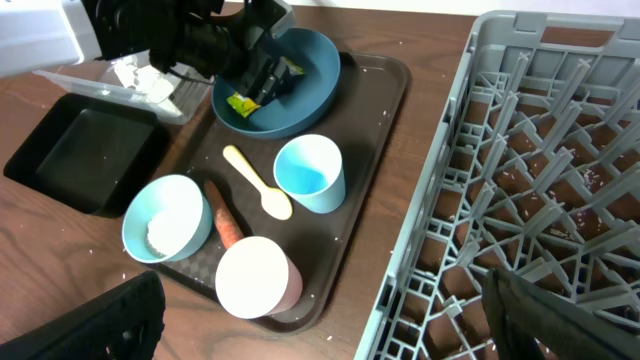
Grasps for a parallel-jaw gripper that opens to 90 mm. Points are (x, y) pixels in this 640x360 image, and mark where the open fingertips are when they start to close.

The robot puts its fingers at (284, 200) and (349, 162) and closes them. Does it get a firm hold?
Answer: Yes

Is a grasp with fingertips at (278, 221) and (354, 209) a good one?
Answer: No

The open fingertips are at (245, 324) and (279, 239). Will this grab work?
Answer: Yes

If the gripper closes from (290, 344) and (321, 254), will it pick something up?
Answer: No

